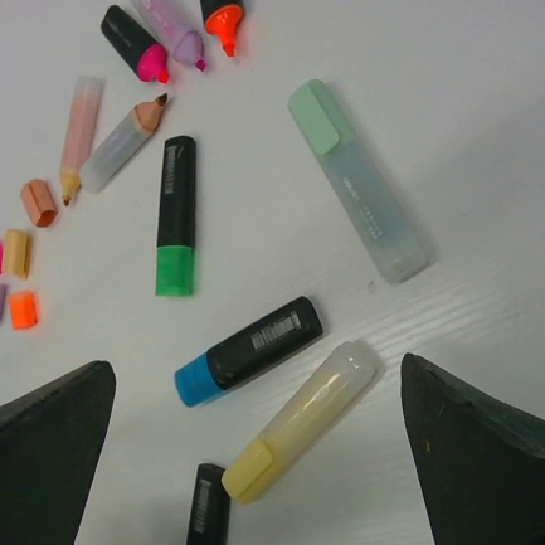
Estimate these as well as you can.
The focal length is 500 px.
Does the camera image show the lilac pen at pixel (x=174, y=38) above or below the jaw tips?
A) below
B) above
B
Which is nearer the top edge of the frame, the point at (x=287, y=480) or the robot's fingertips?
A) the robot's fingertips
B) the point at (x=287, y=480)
A
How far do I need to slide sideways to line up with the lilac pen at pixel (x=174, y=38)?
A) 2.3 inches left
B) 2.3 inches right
A
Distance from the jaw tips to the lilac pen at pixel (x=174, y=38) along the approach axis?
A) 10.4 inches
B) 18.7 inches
A
